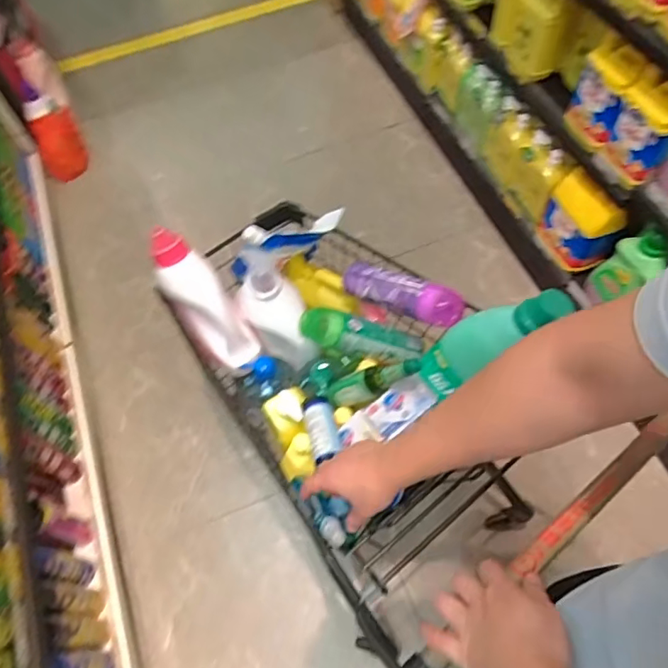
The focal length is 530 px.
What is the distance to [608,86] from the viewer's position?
1192 millimetres

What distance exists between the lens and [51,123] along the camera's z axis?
6.446ft

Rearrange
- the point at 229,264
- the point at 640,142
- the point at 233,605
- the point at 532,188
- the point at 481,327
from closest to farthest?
the point at 481,327 → the point at 229,264 → the point at 640,142 → the point at 233,605 → the point at 532,188

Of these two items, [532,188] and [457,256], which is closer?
[532,188]

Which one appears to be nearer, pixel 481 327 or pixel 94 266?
pixel 481 327

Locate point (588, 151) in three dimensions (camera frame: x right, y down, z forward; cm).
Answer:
(67.0, -48.0, 139.4)

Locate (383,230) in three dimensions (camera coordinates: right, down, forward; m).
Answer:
(0.176, -0.369, 1.897)

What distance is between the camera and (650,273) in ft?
4.389

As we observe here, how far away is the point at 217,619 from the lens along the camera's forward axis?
1340 millimetres

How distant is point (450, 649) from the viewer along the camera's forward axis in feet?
1.603

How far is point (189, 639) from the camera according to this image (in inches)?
51.51

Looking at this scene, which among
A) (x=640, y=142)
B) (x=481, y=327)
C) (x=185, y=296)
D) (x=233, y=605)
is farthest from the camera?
(x=233, y=605)

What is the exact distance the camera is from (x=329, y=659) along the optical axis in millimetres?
1326

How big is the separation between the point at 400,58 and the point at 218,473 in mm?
1759

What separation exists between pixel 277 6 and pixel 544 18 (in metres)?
1.553

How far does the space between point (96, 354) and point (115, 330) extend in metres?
0.113

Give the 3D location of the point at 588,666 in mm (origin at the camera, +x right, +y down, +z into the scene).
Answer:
(198, 259, 413)

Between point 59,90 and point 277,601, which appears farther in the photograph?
point 59,90

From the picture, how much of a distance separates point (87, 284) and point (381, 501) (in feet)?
5.427

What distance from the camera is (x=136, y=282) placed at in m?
1.994

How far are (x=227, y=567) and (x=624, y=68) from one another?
5.009 feet

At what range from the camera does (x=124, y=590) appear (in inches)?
53.27

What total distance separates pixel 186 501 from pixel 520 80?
5.129ft
